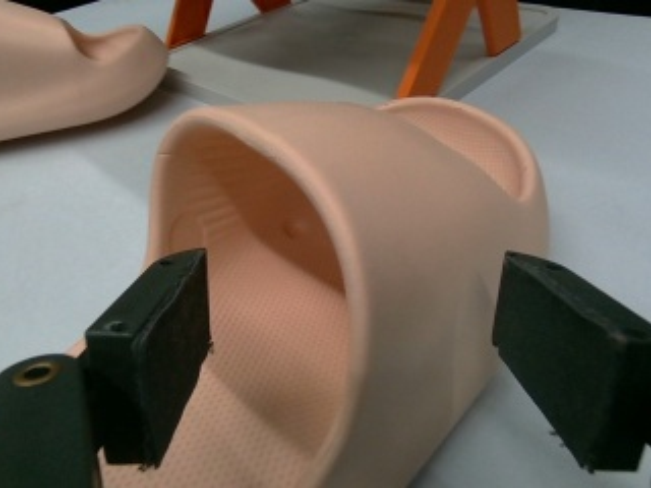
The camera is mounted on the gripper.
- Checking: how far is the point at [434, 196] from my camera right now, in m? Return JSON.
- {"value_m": 0.112}
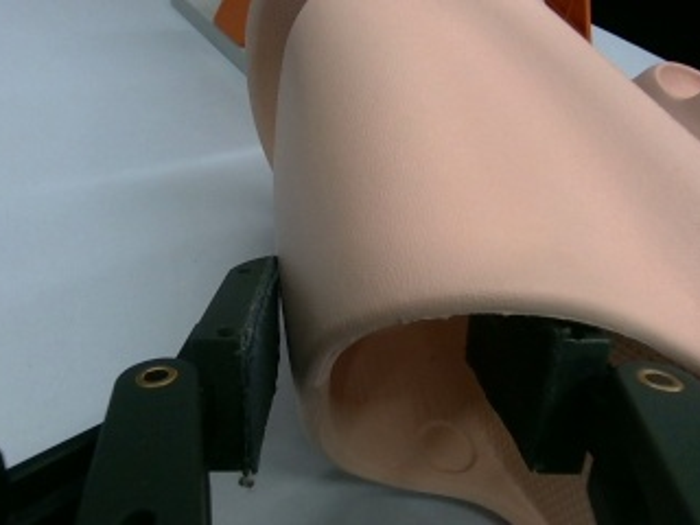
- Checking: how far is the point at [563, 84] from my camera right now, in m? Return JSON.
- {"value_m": 0.091}
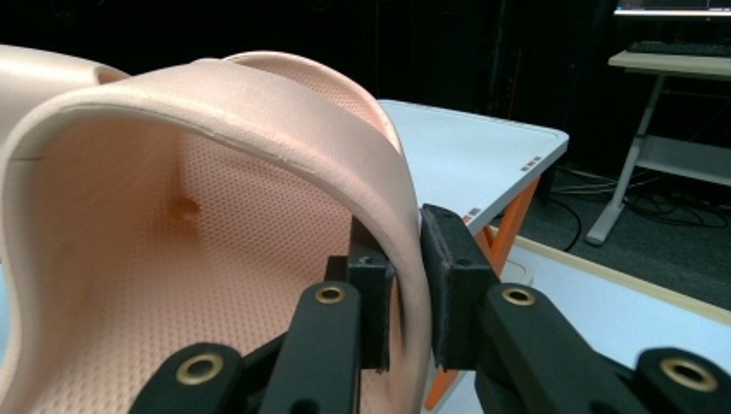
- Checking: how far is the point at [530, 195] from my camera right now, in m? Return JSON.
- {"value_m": 0.304}
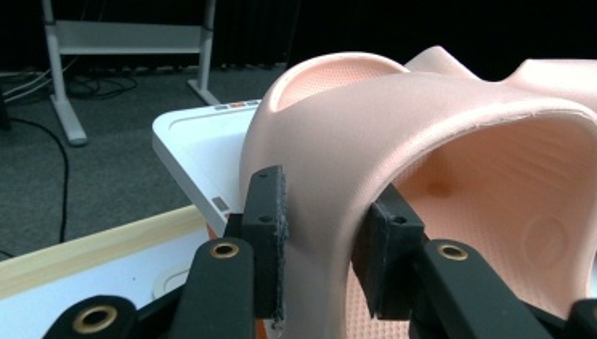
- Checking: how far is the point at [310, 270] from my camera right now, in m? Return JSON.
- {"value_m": 0.091}
